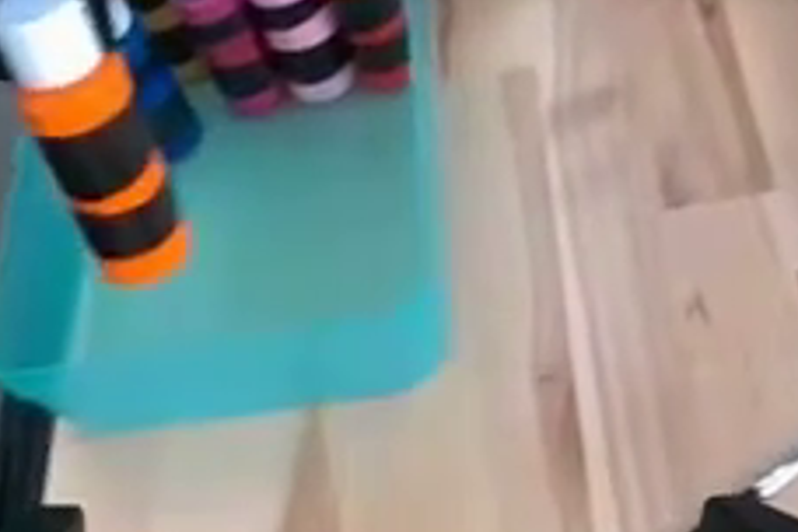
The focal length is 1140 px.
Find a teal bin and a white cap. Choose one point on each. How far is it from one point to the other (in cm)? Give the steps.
Teal bin: pixel (288, 166), depth ≈ 54.8 cm
White cap: pixel (40, 15), depth ≈ 30.5 cm
Offset in the image plane ≈ 6.3 cm
Depth offset = 54.8 − 30.5 = 24.3 cm
Distance = √(offset in the image plane² + depth offset²) = √(6.3² + 24.3²) = 25.1 cm
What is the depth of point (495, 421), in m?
0.441
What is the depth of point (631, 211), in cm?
47.2
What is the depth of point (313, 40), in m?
0.524
